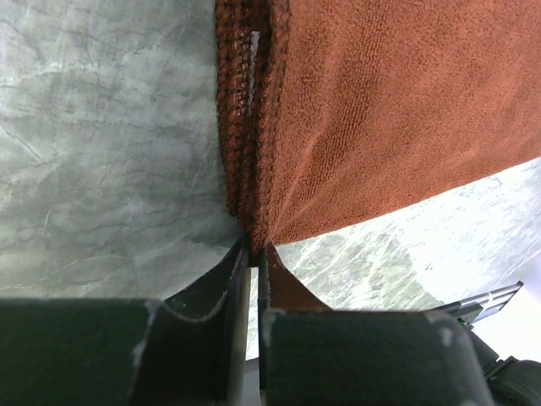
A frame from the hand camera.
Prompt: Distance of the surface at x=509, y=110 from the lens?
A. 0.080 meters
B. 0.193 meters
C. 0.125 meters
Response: B

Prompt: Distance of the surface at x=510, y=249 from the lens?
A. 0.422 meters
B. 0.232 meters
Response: A

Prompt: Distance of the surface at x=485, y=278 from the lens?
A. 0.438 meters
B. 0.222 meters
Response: A

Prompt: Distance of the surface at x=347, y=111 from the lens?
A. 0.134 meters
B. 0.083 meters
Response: A

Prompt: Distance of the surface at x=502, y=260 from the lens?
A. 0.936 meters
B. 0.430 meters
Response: B

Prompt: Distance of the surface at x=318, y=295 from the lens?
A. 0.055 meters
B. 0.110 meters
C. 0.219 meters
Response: C

